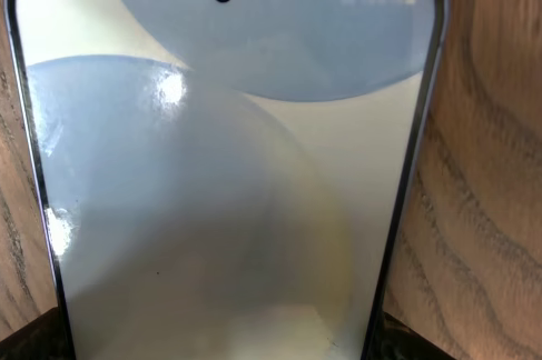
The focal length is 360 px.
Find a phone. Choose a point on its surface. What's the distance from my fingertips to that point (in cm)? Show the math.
Where the fingertips would meet: at (221, 328), depth ≈ 9.5 cm
Phone: at (225, 112), depth ≈ 6.6 cm
Ahead = object depth - fingertip depth = 6.6 - 9.5 = -2.9 cm
Right of the fingertips ≈ 0.1 cm
Down from the fingertips ≈ -5.0 cm
Straight-line distance = √(ahead² + right² + down²) = √((-2.9)² + 0.1² + (-5.0)²) = 5.8 cm
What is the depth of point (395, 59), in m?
0.061
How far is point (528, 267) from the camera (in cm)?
9.0
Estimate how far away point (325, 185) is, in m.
0.070
